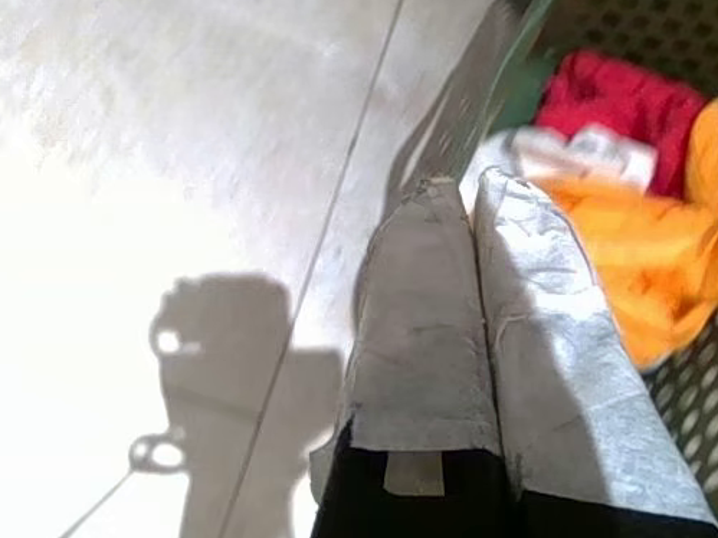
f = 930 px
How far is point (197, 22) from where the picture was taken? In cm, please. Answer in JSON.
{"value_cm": 79.9}
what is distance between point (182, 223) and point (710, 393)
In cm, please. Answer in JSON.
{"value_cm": 43.3}
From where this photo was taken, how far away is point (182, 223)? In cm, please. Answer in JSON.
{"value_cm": 76.7}
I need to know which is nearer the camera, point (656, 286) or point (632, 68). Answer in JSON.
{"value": "point (656, 286)"}
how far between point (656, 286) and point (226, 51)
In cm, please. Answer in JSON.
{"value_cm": 40.8}
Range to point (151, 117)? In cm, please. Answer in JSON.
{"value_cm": 77.7}
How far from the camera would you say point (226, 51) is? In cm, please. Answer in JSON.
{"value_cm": 80.0}
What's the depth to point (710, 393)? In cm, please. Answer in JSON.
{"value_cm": 68.0}
